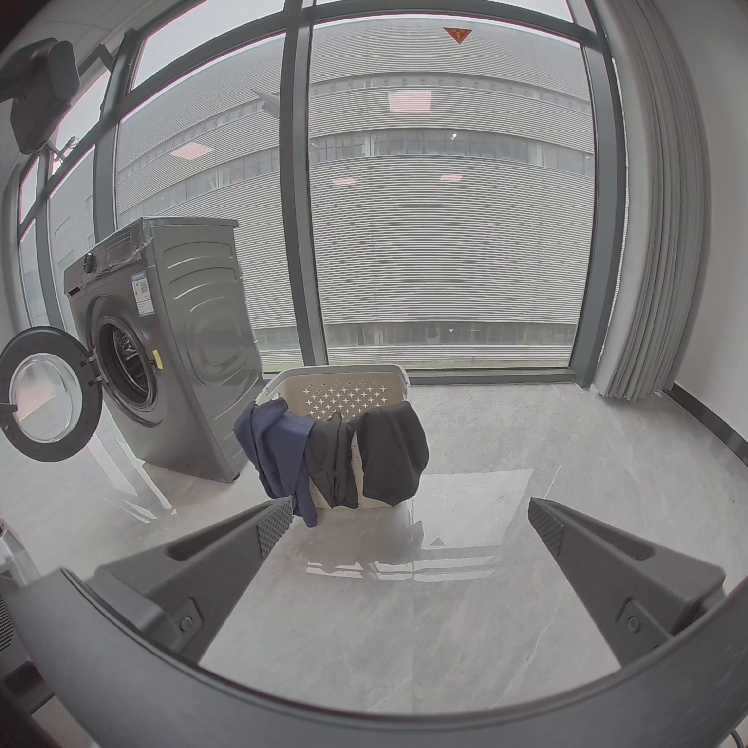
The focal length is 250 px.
[request] How far is the laundry basket from where the picture was taken?
[reply] 770mm
[request] I'm curious how wide the dark garment at pixel x=391, y=437 is.
[reply] 150mm
[request] How far away does the blue garment at pixel x=271, y=435 sit from the point where this was shot?
[reply] 492mm
[request] Camera-to-dark garment at pixel x=391, y=437 range?
[reply] 514mm
